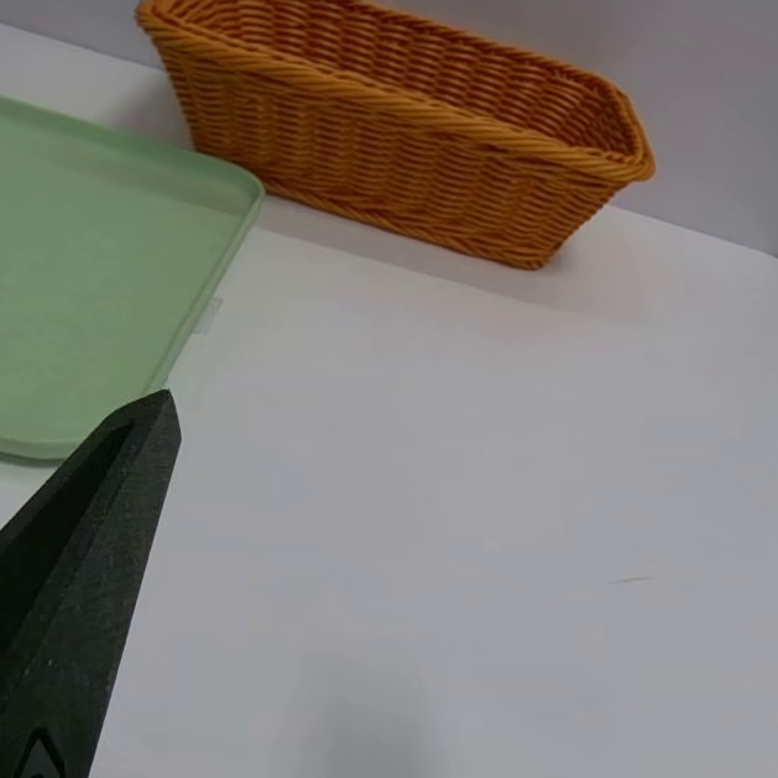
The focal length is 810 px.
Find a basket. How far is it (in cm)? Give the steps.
Position in the image: (397, 121)
Edges: (157, 47), (617, 189)
Size in pixels = √((617 - 157)² + (189 - 47)²) = 481 px
True size ≈ 25.2 cm
Depth = focal length × true size / size in pixels = 810 × 25.2 / 481 = 42.4 cm
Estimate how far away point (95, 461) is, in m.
0.10
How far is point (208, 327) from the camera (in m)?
0.37
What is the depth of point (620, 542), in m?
0.33
